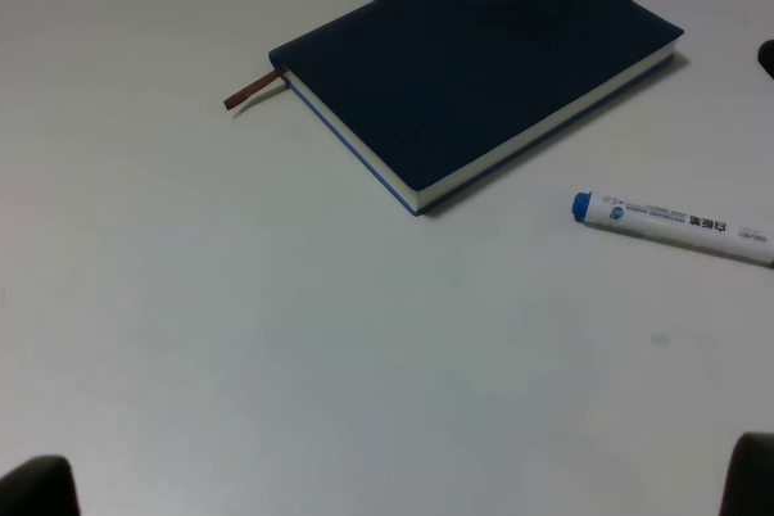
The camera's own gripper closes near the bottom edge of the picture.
Tell me the horizontal and vertical moves to align the end effector with the notebook.
A: right 3.9 cm; up 1.5 cm B: left 3.9 cm; up 1.5 cm
Answer: A
How far off is the notebook from whoever took this picture?
A: 87.6 cm B: 47.4 cm
Answer: B
